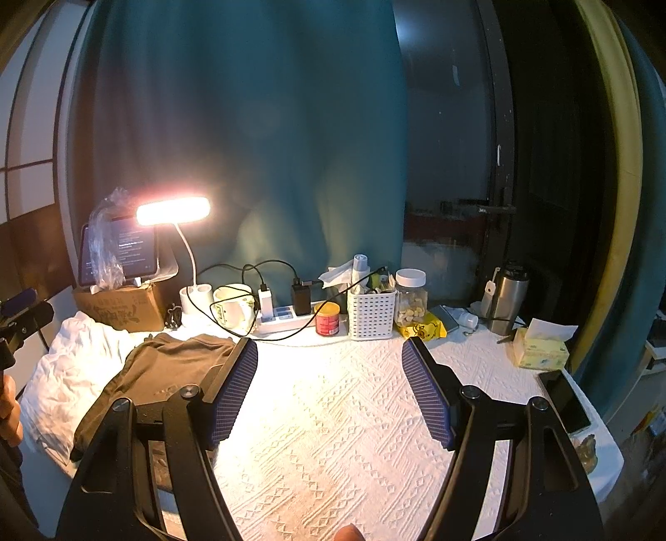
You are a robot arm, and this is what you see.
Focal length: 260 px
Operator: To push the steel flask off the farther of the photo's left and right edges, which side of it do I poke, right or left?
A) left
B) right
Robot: B) right
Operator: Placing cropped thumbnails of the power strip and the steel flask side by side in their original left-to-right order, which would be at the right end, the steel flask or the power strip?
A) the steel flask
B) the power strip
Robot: A) the steel flask
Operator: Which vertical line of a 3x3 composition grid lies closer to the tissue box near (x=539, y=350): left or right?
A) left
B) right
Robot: B) right
